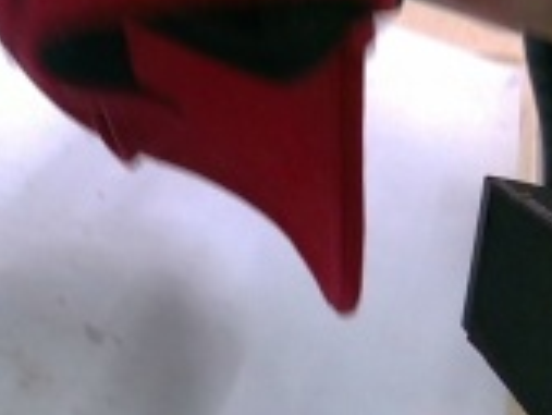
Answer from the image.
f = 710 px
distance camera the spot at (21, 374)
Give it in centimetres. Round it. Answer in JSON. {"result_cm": 26}
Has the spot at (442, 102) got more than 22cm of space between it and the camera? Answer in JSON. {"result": true}
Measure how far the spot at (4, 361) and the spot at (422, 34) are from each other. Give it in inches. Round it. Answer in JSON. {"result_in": 17}
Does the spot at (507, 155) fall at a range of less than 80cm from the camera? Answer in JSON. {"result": true}
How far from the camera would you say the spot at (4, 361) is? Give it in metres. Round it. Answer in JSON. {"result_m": 0.26}
